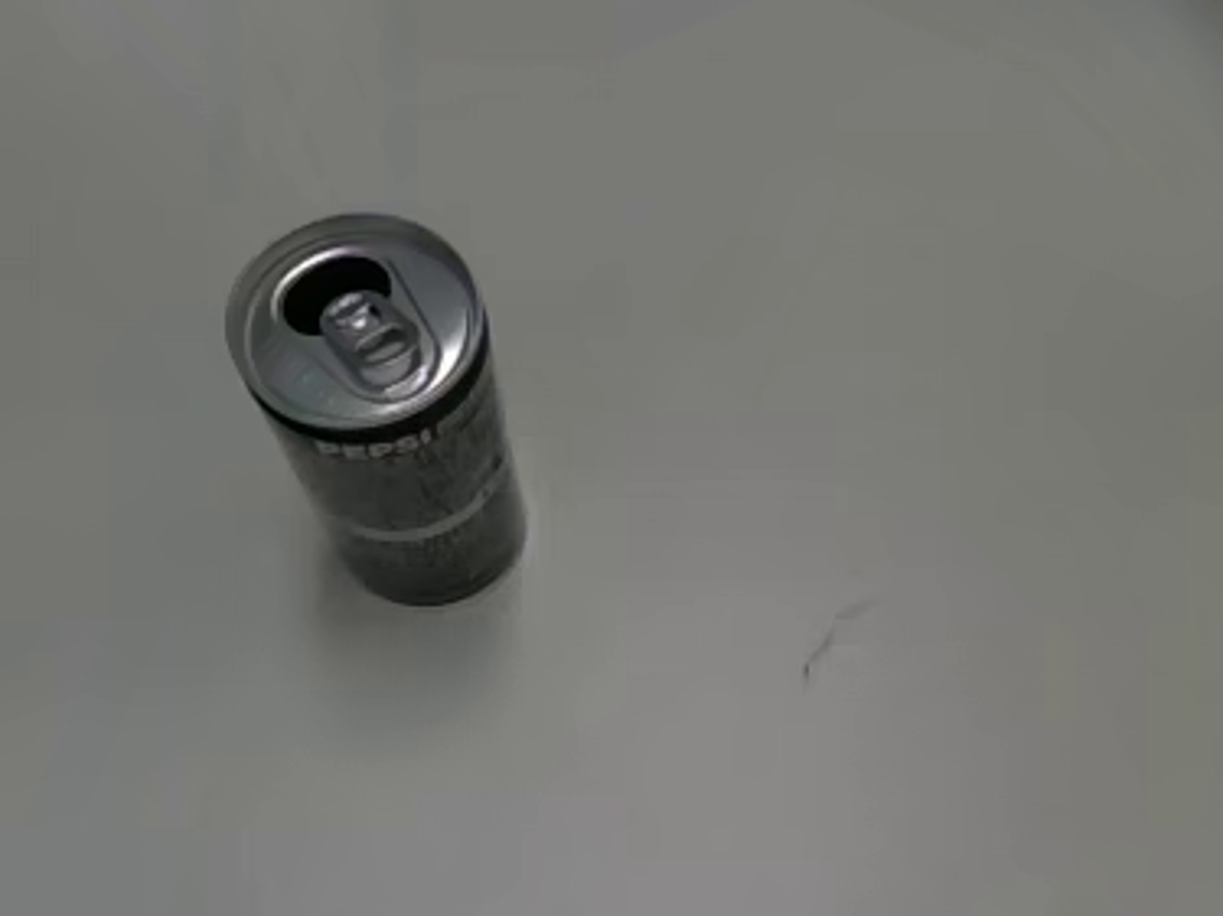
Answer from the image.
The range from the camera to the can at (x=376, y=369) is 10.3 in.
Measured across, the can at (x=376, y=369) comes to 2.0 in.
